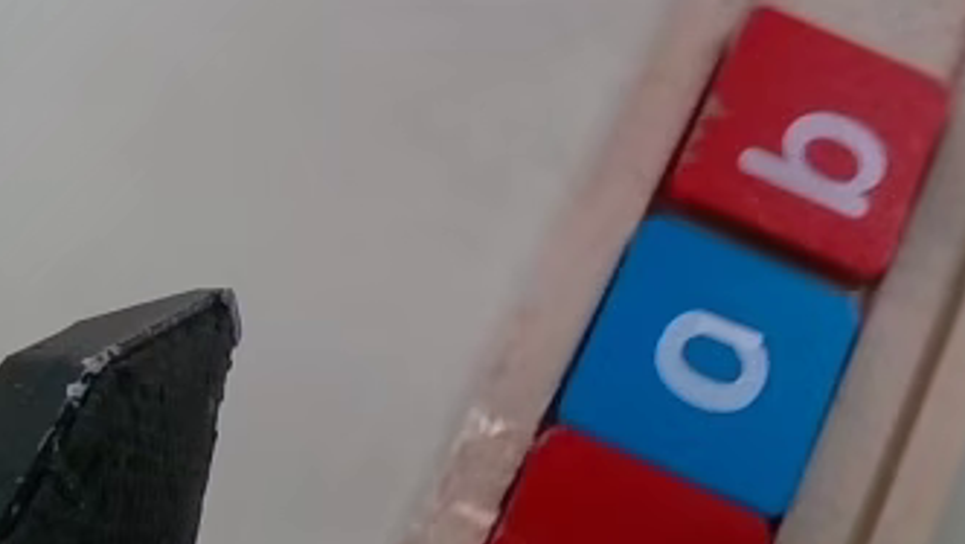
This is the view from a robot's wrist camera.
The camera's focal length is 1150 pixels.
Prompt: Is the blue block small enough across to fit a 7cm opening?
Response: Yes.

